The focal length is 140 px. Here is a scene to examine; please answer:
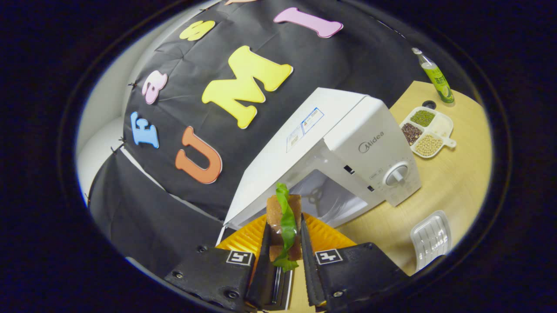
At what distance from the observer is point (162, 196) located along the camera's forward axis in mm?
718

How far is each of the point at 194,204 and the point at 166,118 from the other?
73.4cm

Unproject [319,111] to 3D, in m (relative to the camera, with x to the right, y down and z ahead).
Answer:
(0.066, -0.091, 0.215)

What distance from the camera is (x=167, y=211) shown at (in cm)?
63.9

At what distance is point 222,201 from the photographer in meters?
0.820

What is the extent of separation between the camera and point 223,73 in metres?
0.455

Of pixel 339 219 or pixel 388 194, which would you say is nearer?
pixel 388 194

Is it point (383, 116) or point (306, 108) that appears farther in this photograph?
point (306, 108)

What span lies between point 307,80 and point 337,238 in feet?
1.795

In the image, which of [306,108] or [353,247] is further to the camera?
[306,108]

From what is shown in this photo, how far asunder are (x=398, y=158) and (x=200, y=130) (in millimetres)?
725

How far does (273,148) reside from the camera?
346 mm

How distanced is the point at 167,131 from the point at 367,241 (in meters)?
0.993

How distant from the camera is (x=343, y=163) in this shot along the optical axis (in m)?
0.172

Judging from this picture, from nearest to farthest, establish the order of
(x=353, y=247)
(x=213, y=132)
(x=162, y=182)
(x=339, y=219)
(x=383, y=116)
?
(x=353, y=247)
(x=383, y=116)
(x=339, y=219)
(x=213, y=132)
(x=162, y=182)

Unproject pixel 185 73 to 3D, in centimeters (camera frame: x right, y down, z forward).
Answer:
(-46.5, -48.6, 43.5)

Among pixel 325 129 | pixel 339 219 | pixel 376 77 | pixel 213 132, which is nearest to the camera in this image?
pixel 325 129

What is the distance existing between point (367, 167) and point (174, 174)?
1.020 m

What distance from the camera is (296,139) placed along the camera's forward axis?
0.231 meters

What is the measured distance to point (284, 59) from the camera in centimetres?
40.3

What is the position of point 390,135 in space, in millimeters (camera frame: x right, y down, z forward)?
(125, -31, 118)

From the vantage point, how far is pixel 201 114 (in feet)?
1.803

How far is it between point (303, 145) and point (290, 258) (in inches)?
6.14
